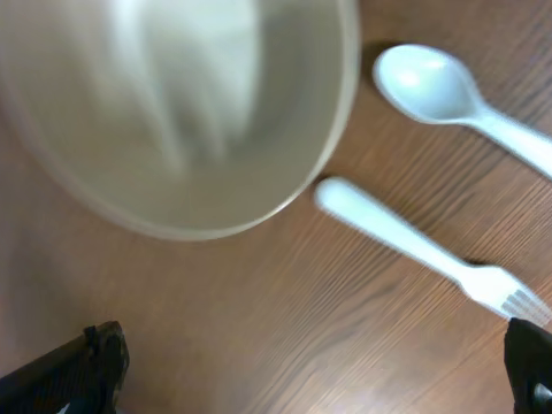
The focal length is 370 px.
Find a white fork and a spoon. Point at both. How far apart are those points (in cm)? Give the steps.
White fork: pixel (489, 285), depth ≈ 23.0 cm
Spoon: pixel (426, 82), depth ≈ 19.1 cm
Offset across the image ≈ 12.4 cm
Depth offset = 23.0 − 19.1 = 3.9 cm
Distance = √(offset across the image² + depth offset²) = √(12.4² + 3.9²) = 13.0 cm
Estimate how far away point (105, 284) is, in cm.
31.2
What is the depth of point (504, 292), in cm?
23.1
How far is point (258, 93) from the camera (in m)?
0.22
